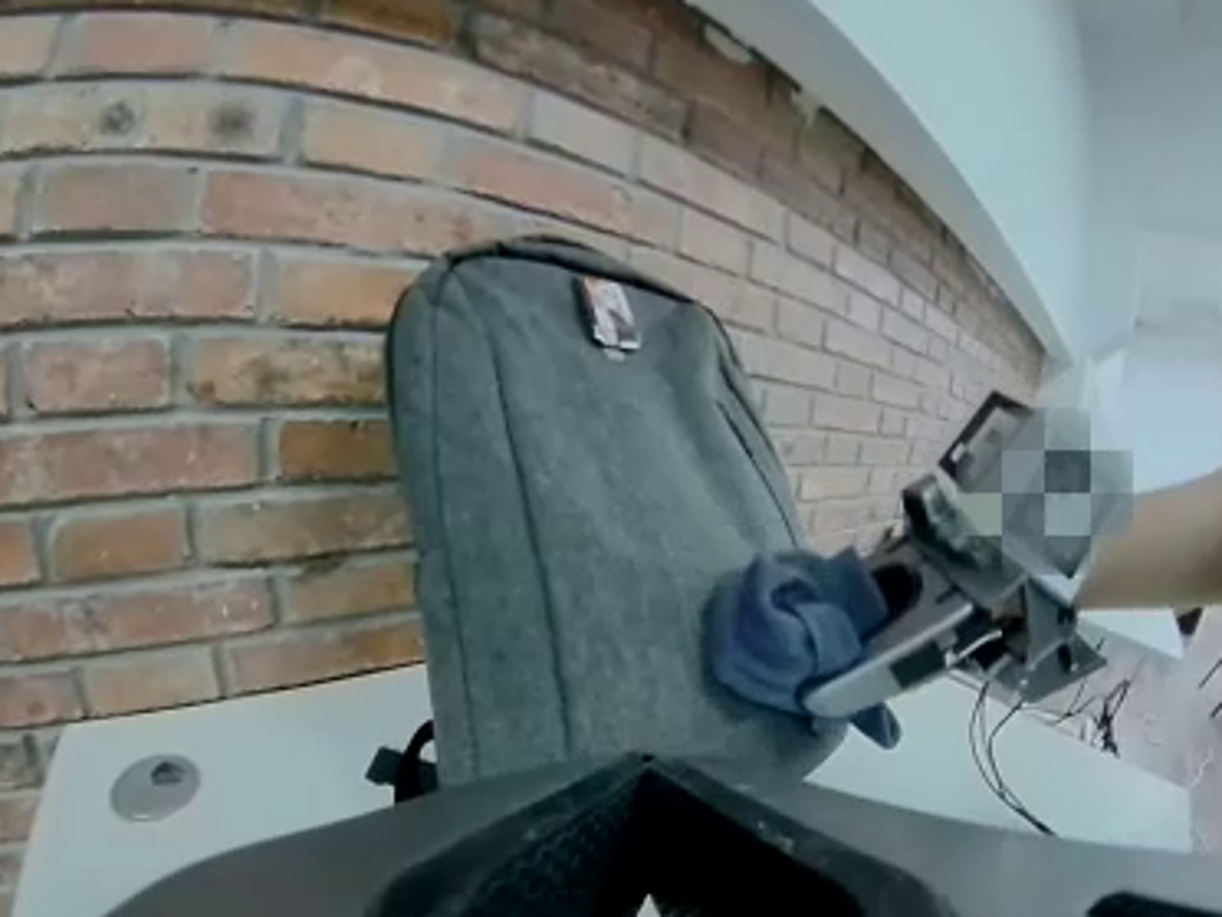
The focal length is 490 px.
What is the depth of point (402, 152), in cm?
30.6
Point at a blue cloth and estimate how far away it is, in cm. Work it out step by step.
Position in the image: (799, 616)
Edges: (740, 574), (841, 669)
Apparent size = √((841 - 740)² + (669 - 574)²) = 139 px
Real size ≈ 7.2 cm
Depth = focal length × real size / apparent size = 490 × 7.2 / 139 = 25.4 cm
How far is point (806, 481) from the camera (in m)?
0.752
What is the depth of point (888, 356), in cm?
82.3
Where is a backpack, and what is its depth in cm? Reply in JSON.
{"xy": [592, 471], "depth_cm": 26.9}
